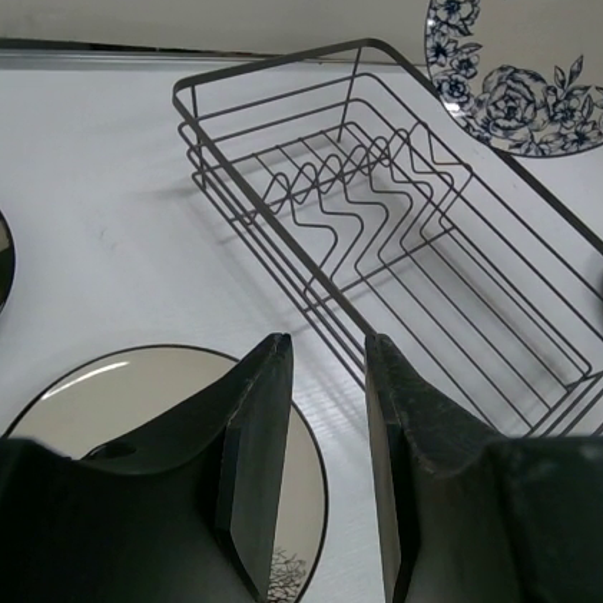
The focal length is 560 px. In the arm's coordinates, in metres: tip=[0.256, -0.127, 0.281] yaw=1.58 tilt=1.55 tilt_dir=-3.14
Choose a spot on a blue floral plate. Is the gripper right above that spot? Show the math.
Blue floral plate: at (565, 33)
Where the gripper would land: (217, 555)
Gap right in the picture ≈ 0.199 m
Gap up in the picture ≈ 0.344 m
Picture right, in the arm's axes = (cos(yaw), sin(yaw)) = (cos(1.58), sin(1.58)) = (-0.009, 1.000)
Picture up, in the arm's axes = (-sin(yaw), cos(yaw)) = (-1.000, -0.009)
Move = gap right × picture right + gap up × picture up = 0.199 × (-0.009, 1.000) + 0.344 × (-1.000, -0.009) = (-0.346, 0.196) m
Goal = tip + move = (0.256, -0.127) + (-0.346, 0.196) = (-0.090, 0.069) m
Distance to move = √((-0.346)² + 0.196²) = 0.398 m
Lined up (within 0.02 m)? 0.398 ≥ 0.02, so no
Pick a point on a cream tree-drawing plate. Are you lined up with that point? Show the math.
Cream tree-drawing plate: at (119, 391)
Where the gripper would land: (217, 555)
Gap right in the picture ≈ -0.083 m
Gap up in the picture ≈ 0.101 m
Picture right, in the arm's axes = (cos(yaw), sin(yaw)) = (cos(1.58), sin(1.58)) = (-0.009, 1.000)
Picture up, in the arm's axes = (-sin(yaw), cos(yaw)) = (-1.000, -0.009)
Move = gap right × picture right + gap up × picture up = -0.083 × (-0.009, 1.000) + 0.101 × (-1.000, -0.009) = (-0.100, -0.084) m
Goal = tip + move = (0.256, -0.127) + (-0.100, -0.084) = (0.156, -0.211) m
Distance to move = √((-0.100)² + (-0.084)²) = 0.131 m
Lined up (within 0.02 m)? 0.131 ≥ 0.02, so no
